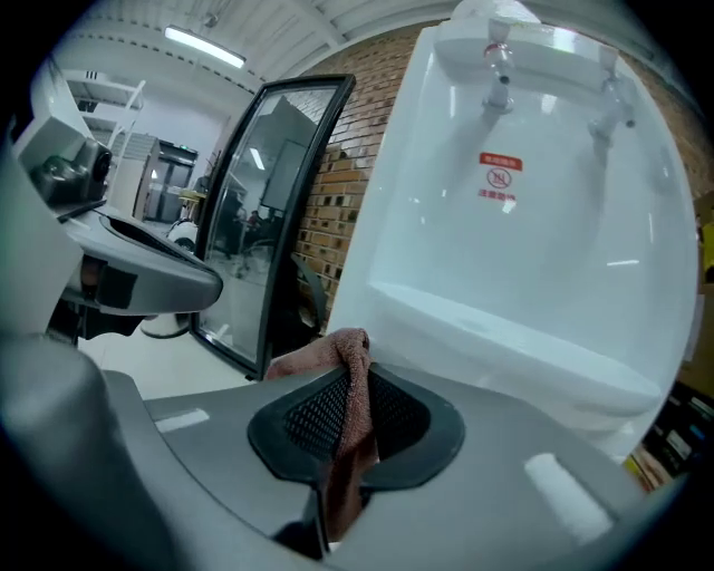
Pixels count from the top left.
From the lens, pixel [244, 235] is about 45 centimetres away.
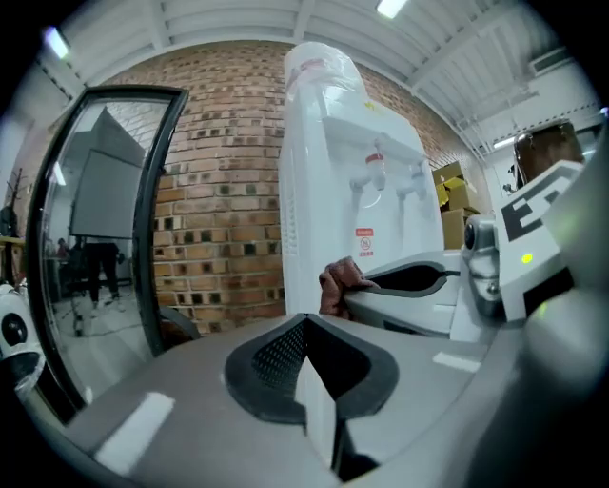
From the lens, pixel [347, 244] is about 19 centimetres away.
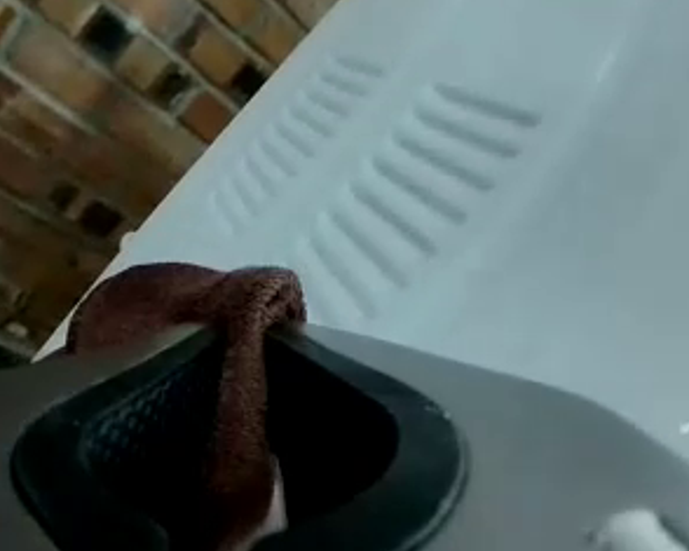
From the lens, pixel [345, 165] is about 15 centimetres away.
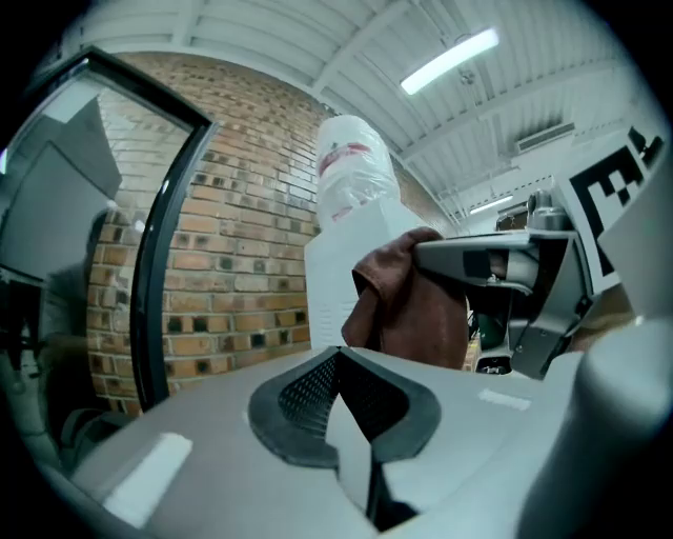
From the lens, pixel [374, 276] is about 13 centimetres away.
